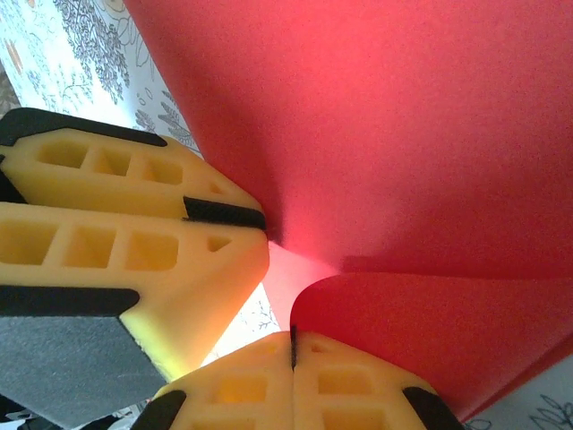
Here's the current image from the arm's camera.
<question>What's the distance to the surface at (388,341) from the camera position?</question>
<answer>I'd estimate 6.9 cm.</answer>
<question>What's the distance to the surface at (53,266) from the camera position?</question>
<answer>I'd estimate 6.2 cm.</answer>
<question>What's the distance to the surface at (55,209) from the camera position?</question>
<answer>I'd estimate 7.1 cm.</answer>
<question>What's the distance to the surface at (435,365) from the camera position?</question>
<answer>I'd estimate 6.2 cm.</answer>
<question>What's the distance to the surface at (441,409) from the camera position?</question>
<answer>I'd estimate 5.6 cm.</answer>
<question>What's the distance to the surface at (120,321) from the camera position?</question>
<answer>I'd estimate 6.0 cm.</answer>
